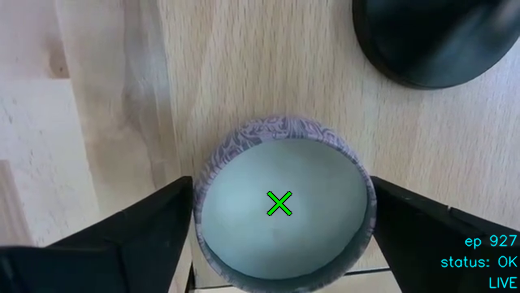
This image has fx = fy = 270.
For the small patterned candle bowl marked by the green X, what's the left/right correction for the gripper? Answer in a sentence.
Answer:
Relative to the jaws, the side-to-side position of the small patterned candle bowl marked by the green X is 0.1 inches to the left.
